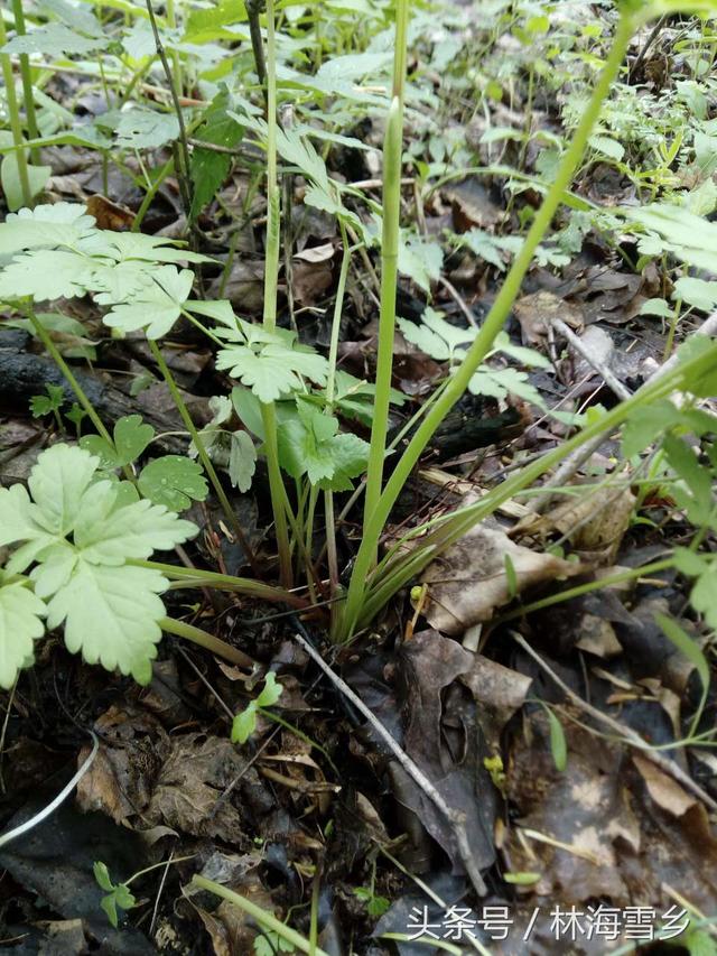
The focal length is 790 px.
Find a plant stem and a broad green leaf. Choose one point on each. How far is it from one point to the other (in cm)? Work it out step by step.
Plant stem: pixel (485, 332), depth ≈ 32.8 cm
Broad green leaf: pixel (111, 616), depth ≈ 31.6 cm
Difference in the image plane ≈ 19.0 cm
Depth difference = 32.8 - 31.6 = 1.2 cm
Total distance = sqrt(difference in the image plane^2 + depth difference^2) = sqrt(19.0^2 + 1.2^2) = 19.0 cm
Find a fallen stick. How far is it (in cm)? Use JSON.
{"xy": [410, 769], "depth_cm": 38.9}
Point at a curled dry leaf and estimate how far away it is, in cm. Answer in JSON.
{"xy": [484, 577], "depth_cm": 41.5}
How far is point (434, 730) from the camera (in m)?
0.398
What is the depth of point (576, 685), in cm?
38.6
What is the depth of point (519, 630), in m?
0.409
